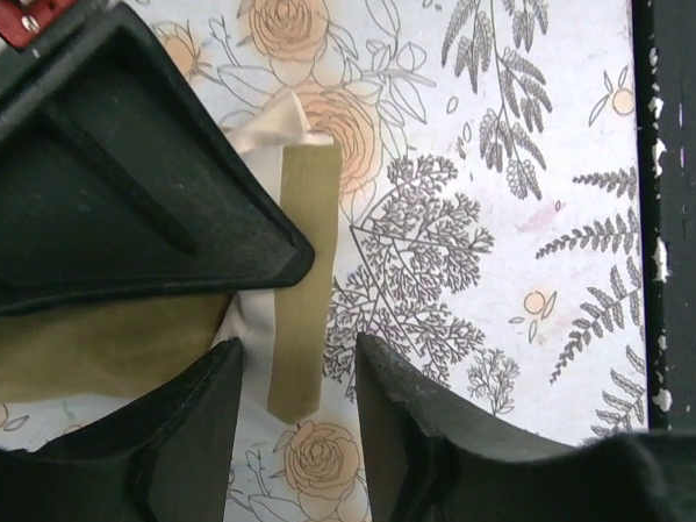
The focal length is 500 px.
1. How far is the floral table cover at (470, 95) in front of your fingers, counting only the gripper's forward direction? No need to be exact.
7 cm
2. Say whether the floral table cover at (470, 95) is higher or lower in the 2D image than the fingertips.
higher
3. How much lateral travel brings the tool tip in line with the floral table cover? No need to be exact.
6 cm right
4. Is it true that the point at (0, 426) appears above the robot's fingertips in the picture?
no
